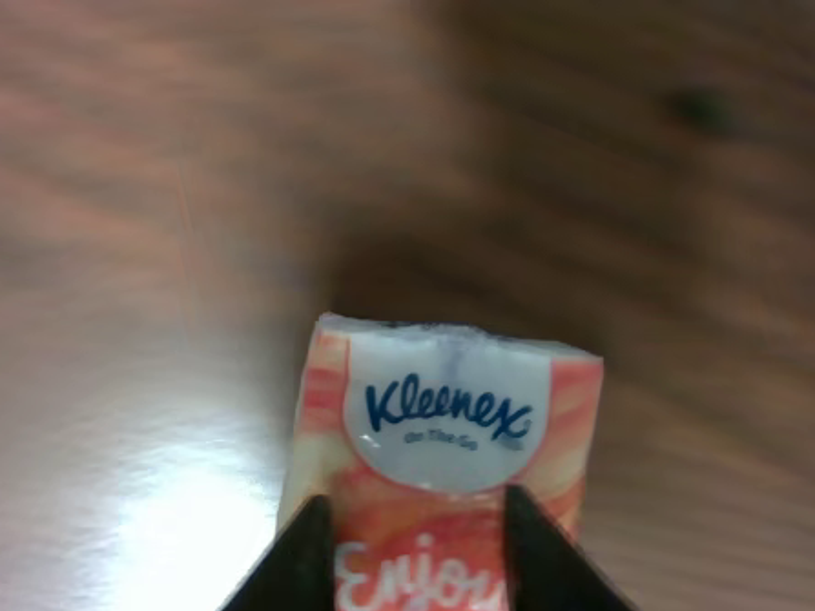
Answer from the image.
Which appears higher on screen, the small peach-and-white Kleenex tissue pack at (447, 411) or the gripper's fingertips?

the small peach-and-white Kleenex tissue pack at (447, 411)

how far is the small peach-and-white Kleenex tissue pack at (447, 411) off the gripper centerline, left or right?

right 0.6 cm

